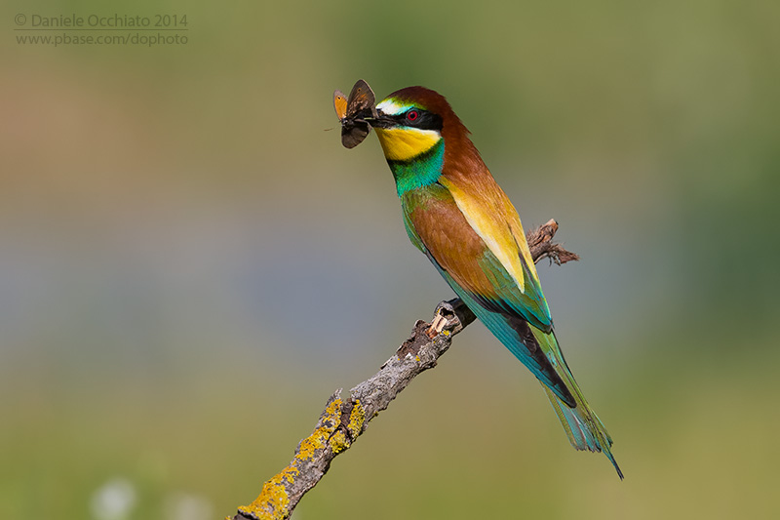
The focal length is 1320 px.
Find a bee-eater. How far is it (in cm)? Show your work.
Location: (478, 245)
Endpoints: (393, 93), (621, 476)
Span in the image = sqrt((621 - 393)^2 + (476 - 93)^2) = 446 px
True span ≈ 23.4 cm
Distance = focal length * true span / span in the image = 1320 * 23.4 / 446 = 69.3 cm
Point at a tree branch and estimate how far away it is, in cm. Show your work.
Location: (376, 395)
Endpoints: (227, 518), (555, 225)
Span in the image = sqrt((555 - 227)^2 + (518 - 225)^2) = 440 px
True span ≈ 18.4 cm
Distance = focal length * true span / span in the image = 1320 * 18.4 / 440 = 55.2 cm
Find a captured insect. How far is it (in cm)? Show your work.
Location: (355, 113)
Endpoints: (350, 147), (359, 79)
Span in the image = sqrt((359 - 350)^2 + (147 - 79)^2) = 69 px
True span ≈ 3.6 cm
Distance = focal length * true span / span in the image = 1320 * 3.6 / 69 = 68.9 cm
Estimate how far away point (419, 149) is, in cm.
70.3
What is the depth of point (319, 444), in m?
0.538
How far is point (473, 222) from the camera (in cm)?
69.0
